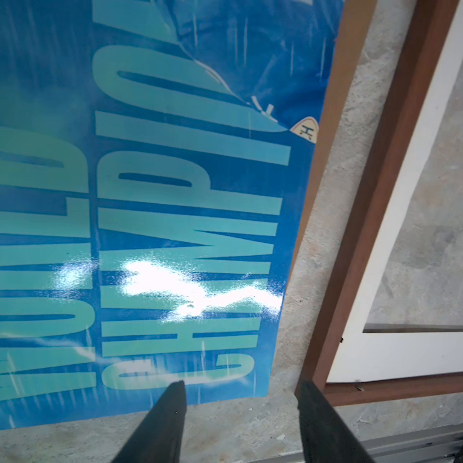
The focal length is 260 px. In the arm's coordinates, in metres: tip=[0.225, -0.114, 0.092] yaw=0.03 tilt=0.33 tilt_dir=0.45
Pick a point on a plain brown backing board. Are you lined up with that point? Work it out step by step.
Plain brown backing board: pixel (350, 60)
Where the gripper would land: (203, 285)
Gap right in the image ≈ 0.092 m
Gap up in the image ≈ 0.125 m
Image right, in the arm's axes = (cos(yaw), sin(yaw)) = (cos(0.03), sin(0.03)) = (1.000, 0.030)
Image up, in the arm's axes = (-sin(yaw), cos(yaw)) = (-0.030, 1.000)
Move = gap right × image right + gap up × image up = 0.092 × (1.000, 0.030) + 0.125 × (-0.030, 1.000) = (0.088, 0.128) m
Goal = tip + move = (0.225, -0.114) + (0.088, 0.128) = (0.313, 0.014) m
Distance to move = √(0.088² + 0.128²) = 0.155 m
Lined up (within 0.02 m)? 0.155 ≥ 0.02, so no
